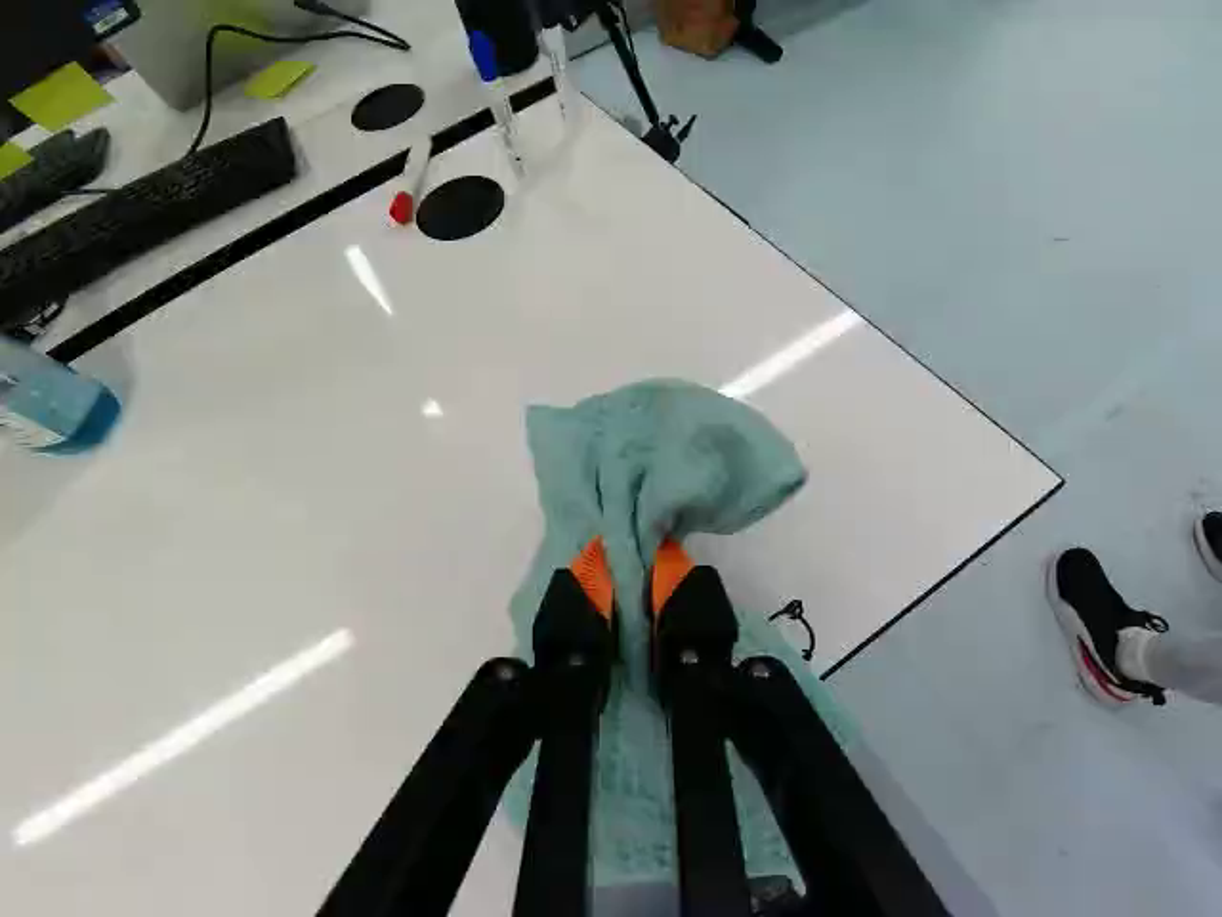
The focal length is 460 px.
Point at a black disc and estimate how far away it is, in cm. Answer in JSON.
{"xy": [461, 209], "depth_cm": 44.4}
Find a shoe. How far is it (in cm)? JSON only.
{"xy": [1093, 612], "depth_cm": 87.2}
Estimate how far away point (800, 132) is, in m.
1.639
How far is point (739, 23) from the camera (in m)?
1.824
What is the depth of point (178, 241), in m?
0.474
